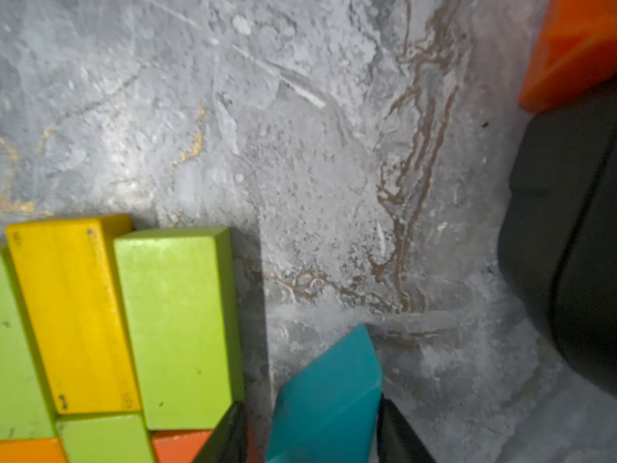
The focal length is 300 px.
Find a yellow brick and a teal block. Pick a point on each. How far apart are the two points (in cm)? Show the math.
Yellow brick: pixel (62, 254), depth: about 8.4 cm
Teal block: pixel (328, 402), depth: about 8.6 cm
Difference in the image plane: about 8.5 cm
Depth difference = 8.6 - 8.4 = 0.2 cm
Straight-line distance = sqrt(difference in the image plane^2 + depth difference^2) = sqrt(8.5^2 + 0.2^2) = 8.5 cm
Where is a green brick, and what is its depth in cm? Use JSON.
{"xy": [174, 263], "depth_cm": 8.3}
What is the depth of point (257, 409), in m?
0.113
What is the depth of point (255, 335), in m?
0.106
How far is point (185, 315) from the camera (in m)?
0.087
